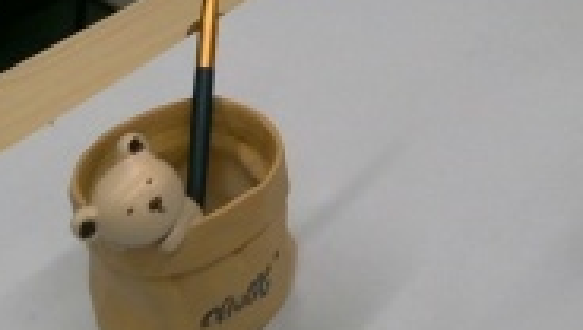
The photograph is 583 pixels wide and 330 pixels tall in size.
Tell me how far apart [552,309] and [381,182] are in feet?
0.320

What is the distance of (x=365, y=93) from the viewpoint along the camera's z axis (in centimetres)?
39.0

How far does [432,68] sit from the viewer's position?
0.405m

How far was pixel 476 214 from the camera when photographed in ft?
1.049

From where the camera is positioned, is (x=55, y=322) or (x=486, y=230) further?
(x=486, y=230)

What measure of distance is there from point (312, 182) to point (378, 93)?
7.9 centimetres

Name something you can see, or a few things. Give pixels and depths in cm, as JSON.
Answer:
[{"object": "thin brush", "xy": [204, 84], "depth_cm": 25.6}, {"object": "pot", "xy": [188, 274], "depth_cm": 22.7}, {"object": "small bear", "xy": [131, 198], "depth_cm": 19.7}]

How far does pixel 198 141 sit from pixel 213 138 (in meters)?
0.019

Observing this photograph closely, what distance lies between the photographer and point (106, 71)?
1.500 ft

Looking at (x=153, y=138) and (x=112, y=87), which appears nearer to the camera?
(x=153, y=138)

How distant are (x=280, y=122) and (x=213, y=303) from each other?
6.05 inches

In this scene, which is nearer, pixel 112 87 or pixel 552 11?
pixel 112 87

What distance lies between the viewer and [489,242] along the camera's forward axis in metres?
0.307

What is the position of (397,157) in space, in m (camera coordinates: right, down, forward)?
(0.053, -0.004, 0.351)

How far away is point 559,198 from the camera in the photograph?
1.067 ft

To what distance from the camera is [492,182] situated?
0.334m

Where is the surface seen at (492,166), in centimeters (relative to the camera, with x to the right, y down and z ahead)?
(9.8, 0.1, 34.3)

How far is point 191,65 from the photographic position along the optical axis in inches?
16.50
